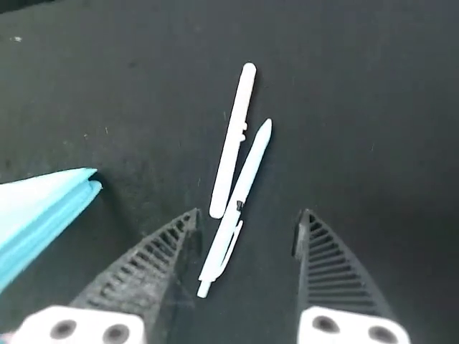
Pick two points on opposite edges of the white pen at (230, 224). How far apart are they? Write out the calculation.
Physical span ≈ 14.2 cm
Edges: (202, 298), (271, 122)
Span in pixels = sqrt((271 - 202)^2 + (298 - 122)^2) = 189 px
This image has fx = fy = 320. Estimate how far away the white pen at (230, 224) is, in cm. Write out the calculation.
Depth = focal length * physical span / span in pixels = 320 * 14.2 / 189 = 24.0 cm
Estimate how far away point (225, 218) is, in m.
0.236
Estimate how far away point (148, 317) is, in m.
0.081
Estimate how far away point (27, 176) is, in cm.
29.2
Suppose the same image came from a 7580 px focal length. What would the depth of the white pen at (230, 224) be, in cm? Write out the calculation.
Depth = focal length * physical span / span in pixels = 7580 * 14.2 / 189 = 569.5 cm
